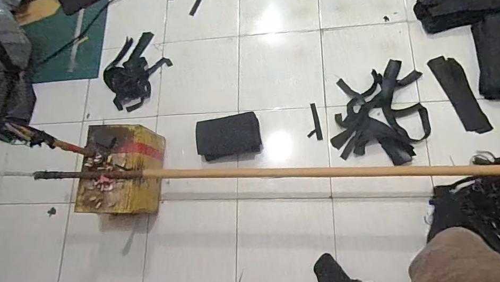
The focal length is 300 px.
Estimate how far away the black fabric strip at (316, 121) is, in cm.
133.1
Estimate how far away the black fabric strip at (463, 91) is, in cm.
127.6
